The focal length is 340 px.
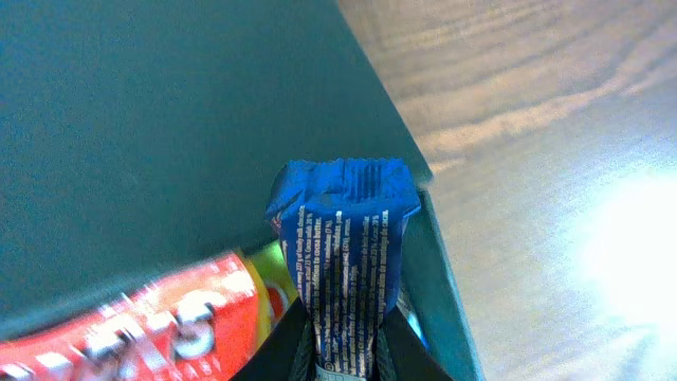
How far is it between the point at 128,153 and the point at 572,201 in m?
0.278

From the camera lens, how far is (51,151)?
132 millimetres

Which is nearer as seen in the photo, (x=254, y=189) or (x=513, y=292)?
(x=254, y=189)

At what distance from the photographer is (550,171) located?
9.60 inches

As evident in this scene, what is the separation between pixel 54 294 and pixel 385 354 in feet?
0.368

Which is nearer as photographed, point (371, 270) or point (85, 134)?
point (371, 270)

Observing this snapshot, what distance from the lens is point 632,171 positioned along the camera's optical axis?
259mm

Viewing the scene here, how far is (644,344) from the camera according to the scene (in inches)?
10.40

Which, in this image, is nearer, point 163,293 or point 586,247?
point 163,293

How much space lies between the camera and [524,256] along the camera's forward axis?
0.240 meters

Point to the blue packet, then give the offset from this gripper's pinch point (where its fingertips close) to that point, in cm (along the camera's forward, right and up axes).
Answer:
[344,243], offset (-2.5, 0.2, 2.3)

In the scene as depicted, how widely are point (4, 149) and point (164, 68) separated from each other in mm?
67

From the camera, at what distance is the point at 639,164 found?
0.853 ft

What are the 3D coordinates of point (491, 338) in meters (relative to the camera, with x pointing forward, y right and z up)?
(0.236, 0.104, -0.102)

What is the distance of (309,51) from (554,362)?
270 millimetres

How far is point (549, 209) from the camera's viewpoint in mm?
244

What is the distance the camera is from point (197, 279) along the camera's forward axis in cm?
12.1

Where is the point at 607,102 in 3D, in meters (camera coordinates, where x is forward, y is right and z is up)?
(0.253, 0.199, 0.066)
